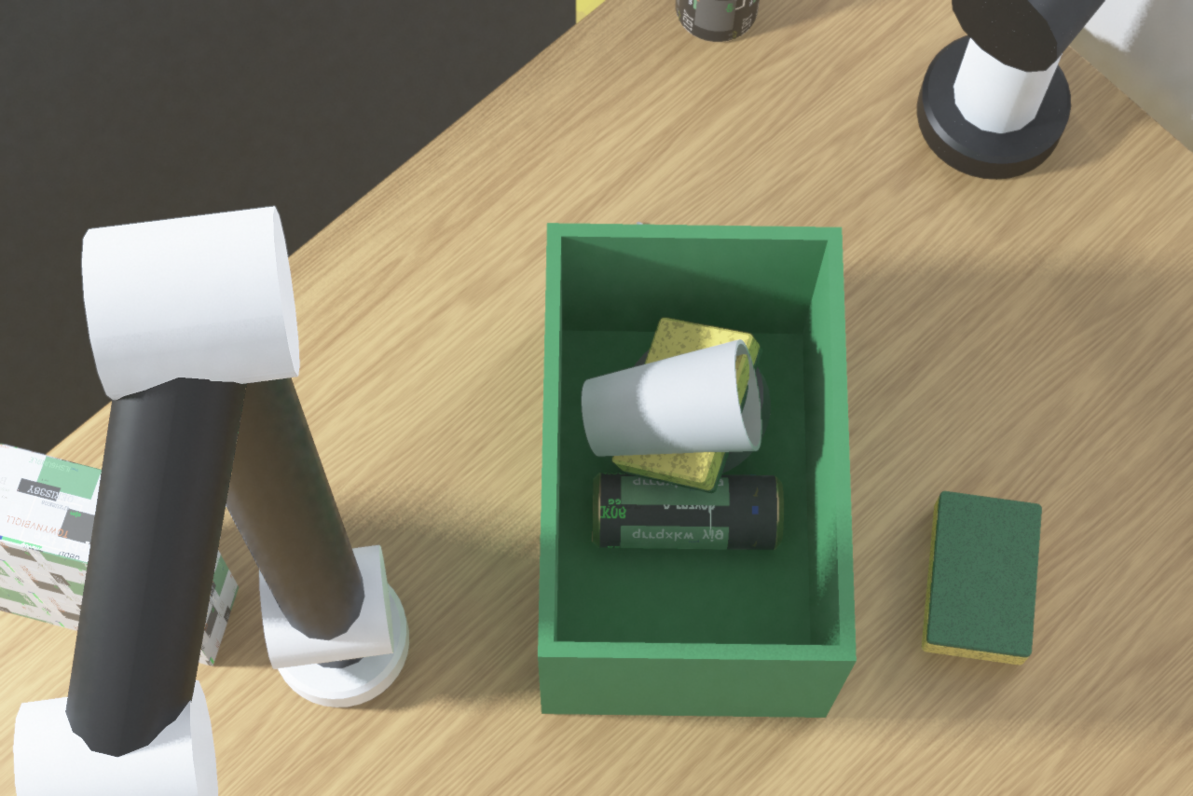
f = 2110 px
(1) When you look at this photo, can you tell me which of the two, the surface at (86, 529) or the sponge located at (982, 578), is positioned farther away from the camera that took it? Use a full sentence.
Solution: Of the two, the surface at (86, 529) and the sponge located at (982, 578), the farther is the sponge located at (982, 578).
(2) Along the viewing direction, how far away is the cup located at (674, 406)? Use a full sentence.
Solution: The distance from the camera to the cup located at (674, 406) is 141 cm.
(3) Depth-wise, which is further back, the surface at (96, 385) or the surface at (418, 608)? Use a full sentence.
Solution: As for the surface at (96, 385) and the surface at (418, 608), the farther away is the surface at (96, 385).
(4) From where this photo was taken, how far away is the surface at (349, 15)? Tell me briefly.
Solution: The camera depth at the surface at (349, 15) is 207 cm.
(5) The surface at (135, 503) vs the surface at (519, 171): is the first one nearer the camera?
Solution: yep
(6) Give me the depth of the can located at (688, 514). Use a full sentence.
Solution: The estimated depth of the can located at (688, 514) from the camera is 148 cm.
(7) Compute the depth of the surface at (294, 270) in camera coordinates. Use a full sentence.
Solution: In camera coordinates, the surface at (294, 270) has a depth of 160 cm.
